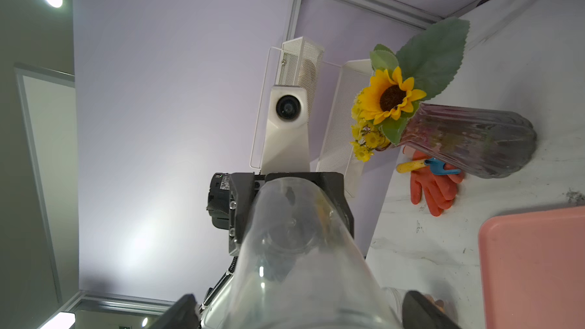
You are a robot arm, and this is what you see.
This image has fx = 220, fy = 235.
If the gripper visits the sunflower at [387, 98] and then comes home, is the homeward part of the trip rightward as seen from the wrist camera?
no
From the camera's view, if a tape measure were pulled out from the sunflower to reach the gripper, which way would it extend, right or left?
left
